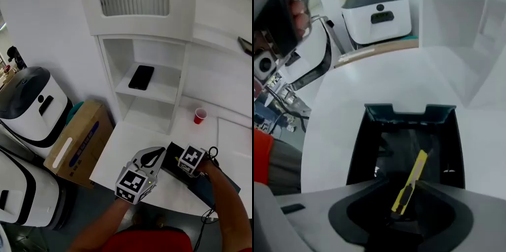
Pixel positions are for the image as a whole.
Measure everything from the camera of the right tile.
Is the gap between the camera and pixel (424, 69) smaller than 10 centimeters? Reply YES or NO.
NO

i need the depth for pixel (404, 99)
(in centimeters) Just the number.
18.9

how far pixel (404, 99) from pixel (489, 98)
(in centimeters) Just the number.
18.4

